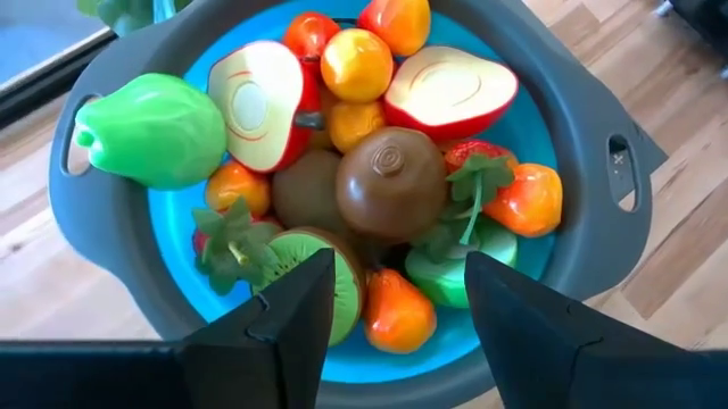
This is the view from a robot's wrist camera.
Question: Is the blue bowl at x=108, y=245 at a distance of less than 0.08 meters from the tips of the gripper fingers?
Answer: no

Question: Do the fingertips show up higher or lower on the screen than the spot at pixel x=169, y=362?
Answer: higher

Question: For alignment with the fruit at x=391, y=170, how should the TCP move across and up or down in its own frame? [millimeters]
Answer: 1 millimeter left / 20 millimeters up

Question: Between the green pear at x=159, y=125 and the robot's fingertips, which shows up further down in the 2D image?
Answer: the robot's fingertips

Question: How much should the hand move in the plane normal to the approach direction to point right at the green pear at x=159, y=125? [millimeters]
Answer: 88 millimeters left / 38 millimeters up

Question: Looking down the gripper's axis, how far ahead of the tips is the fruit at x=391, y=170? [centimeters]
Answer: ~4.1 centimeters

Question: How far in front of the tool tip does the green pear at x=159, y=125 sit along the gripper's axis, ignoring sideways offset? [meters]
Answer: ~0.043 meters

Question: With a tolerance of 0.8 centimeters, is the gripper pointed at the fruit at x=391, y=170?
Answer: no

